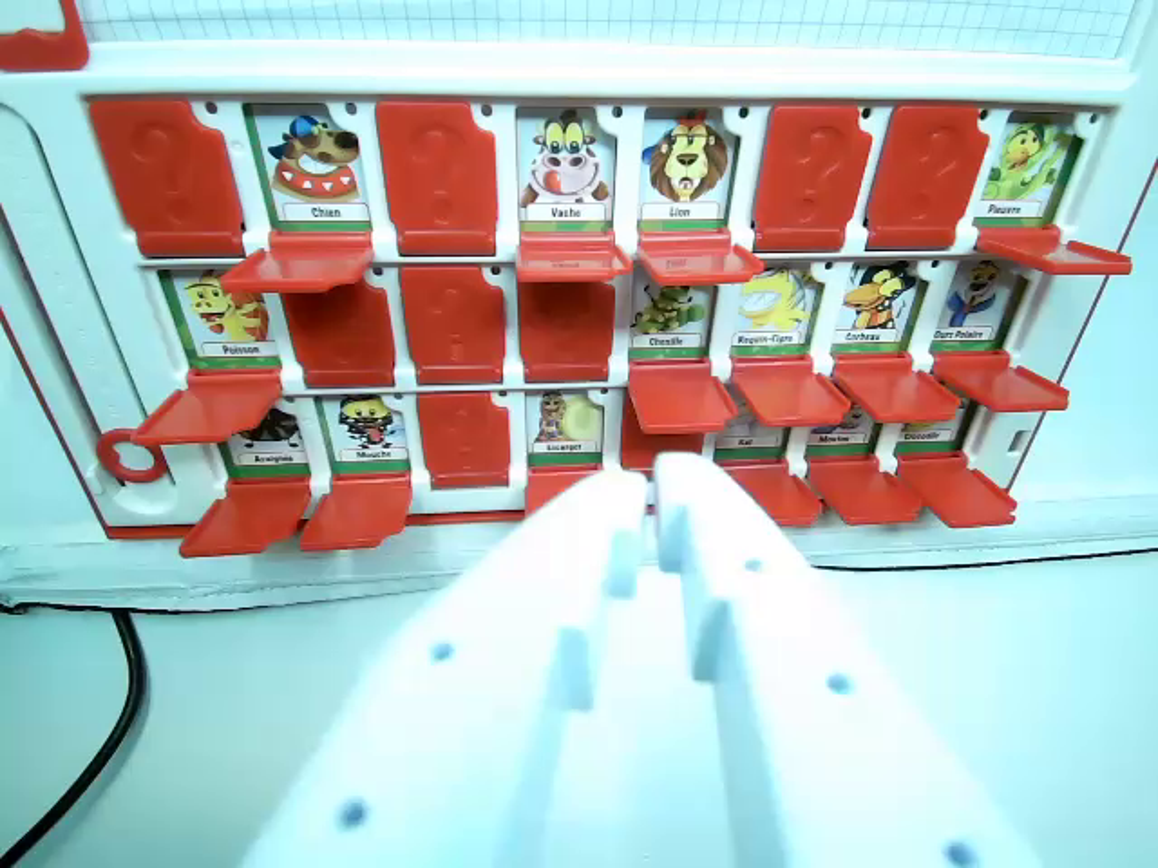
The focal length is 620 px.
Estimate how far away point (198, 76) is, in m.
0.140
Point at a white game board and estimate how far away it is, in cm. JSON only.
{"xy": [596, 76], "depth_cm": 14.8}
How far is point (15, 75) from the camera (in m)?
0.137
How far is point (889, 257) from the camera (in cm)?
17.8
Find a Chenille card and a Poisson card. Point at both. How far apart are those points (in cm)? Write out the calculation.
Chenille card: at (668, 311), depth ≈ 19.0 cm
Poisson card: at (227, 317), depth ≈ 18.0 cm
Offset across the image ≈ 12.8 cm
Depth offset = 19.0 - 18.0 = 1.0 cm
Total distance = √(offset across the image² + depth offset²) = √(12.8² + 1.0²) = 12.8 cm
